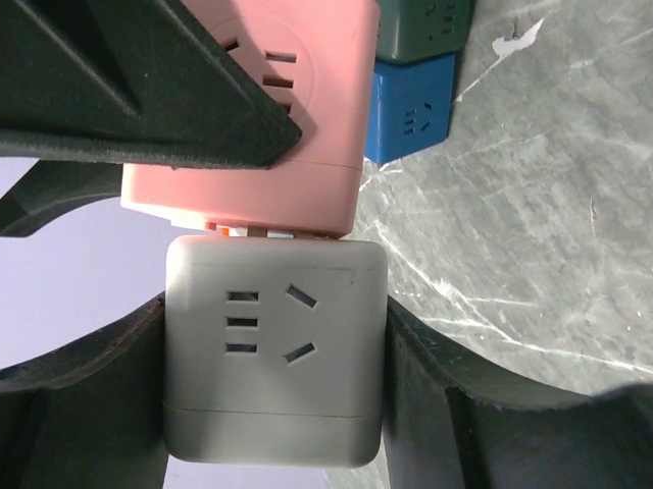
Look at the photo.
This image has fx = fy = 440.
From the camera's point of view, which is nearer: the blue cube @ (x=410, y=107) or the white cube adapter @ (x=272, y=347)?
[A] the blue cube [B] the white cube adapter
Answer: [B] the white cube adapter
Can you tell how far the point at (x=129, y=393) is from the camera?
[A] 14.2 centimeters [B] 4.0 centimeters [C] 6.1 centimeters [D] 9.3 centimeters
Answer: [D] 9.3 centimeters
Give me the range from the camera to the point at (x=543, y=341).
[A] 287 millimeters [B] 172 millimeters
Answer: [A] 287 millimeters
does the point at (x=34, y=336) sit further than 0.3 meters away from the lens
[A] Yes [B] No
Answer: [A] Yes
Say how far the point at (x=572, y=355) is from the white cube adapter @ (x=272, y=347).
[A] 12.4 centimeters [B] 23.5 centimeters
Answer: [B] 23.5 centimeters
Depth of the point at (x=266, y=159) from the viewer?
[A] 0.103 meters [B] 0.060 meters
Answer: [A] 0.103 meters
